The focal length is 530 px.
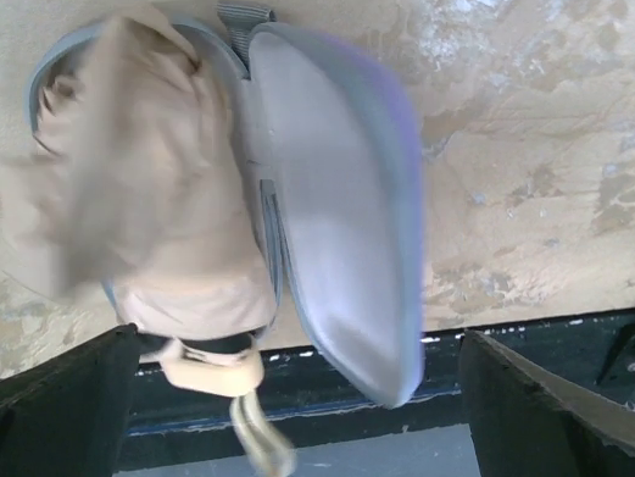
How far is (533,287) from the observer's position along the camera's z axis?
13.29 inches

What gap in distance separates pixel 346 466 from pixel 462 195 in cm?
27.3

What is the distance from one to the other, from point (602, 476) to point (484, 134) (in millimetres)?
205

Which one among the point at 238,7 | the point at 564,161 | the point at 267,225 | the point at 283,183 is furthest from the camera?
the point at 564,161

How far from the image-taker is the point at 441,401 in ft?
1.300

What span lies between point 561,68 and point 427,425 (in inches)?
11.36

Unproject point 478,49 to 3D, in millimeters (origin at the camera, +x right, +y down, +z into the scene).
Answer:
(69, -81, 225)

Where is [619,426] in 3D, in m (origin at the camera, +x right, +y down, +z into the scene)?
(0.047, 0.029, 0.079)

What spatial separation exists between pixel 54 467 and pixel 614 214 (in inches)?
12.33

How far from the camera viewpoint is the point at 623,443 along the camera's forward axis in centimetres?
7.1

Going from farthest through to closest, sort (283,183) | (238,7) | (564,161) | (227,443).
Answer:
(227,443)
(564,161)
(283,183)
(238,7)

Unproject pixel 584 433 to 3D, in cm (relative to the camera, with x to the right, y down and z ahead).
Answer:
(4.0, 2.9, 7.7)

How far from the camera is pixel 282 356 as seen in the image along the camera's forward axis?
334mm

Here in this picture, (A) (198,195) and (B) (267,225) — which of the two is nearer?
(A) (198,195)

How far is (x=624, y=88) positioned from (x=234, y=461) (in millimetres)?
354

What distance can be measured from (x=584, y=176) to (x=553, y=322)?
5.04 inches

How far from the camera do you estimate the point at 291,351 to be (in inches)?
13.15

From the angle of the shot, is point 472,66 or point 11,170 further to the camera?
point 472,66

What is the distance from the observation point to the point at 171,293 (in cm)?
20.8

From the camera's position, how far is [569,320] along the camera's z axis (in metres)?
0.368

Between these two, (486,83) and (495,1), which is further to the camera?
(486,83)

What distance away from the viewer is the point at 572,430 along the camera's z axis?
0.080 m

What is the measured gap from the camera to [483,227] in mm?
294
